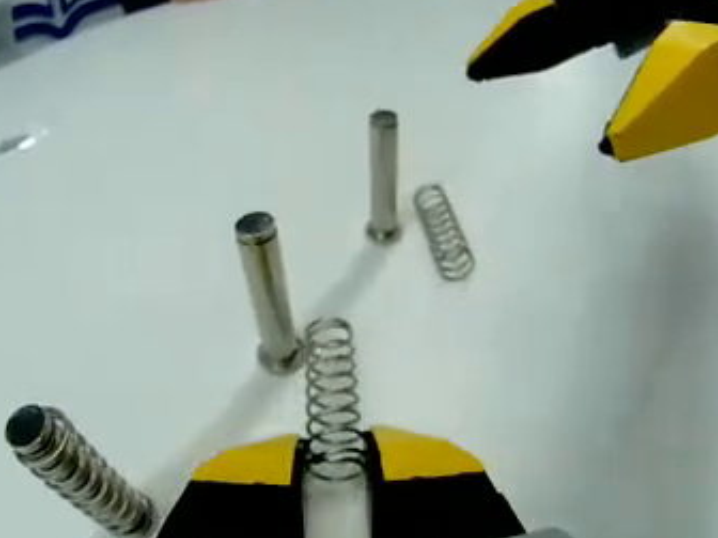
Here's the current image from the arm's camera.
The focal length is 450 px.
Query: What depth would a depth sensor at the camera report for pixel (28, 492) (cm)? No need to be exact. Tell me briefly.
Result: 11 cm.
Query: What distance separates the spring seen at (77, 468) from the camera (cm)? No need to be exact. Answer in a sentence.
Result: It's 8 cm away.
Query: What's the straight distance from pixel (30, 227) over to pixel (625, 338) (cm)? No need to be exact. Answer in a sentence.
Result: I get 31 cm.
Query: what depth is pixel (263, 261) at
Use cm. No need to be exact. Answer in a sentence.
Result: It's about 12 cm away.
